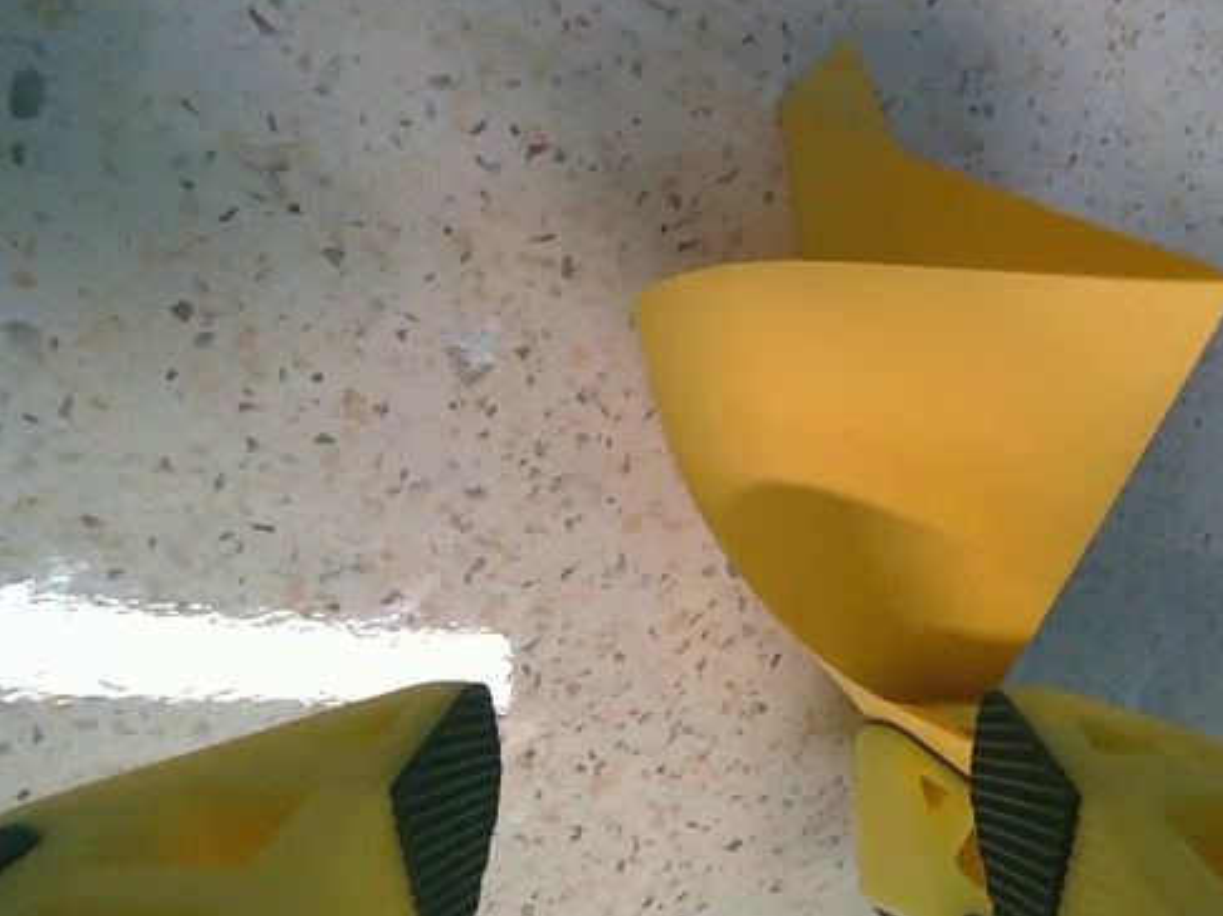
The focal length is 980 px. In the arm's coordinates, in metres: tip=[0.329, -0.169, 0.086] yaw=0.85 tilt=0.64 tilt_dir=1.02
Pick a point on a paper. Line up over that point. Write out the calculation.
Paper: at (909, 411)
Where the gripper would land: (445, 449)
Gap right in the image ≈ 0.056 m
Gap up in the image ≈ 0.007 m
Image right, in the arm's axes = (cos(yaw), sin(yaw)) = (cos(0.85), sin(0.85)) = (0.660, 0.751)
Image up, in the arm's axes = (-sin(yaw), cos(yaw)) = (-0.751, 0.660)
Move = gap right × image right + gap up × image up = 0.056 × (0.660, 0.751) + 0.007 × (-0.751, 0.660) = (0.032, 0.047) m
Target = tip + move = (0.329, -0.169) + (0.032, 0.047) = (0.361, -0.122) m
Length of the move = √(0.032² + 0.047²) = 0.057 m
Lined up to begin with (within 0.02 m)? 0.057 ≥ 0.02, so no
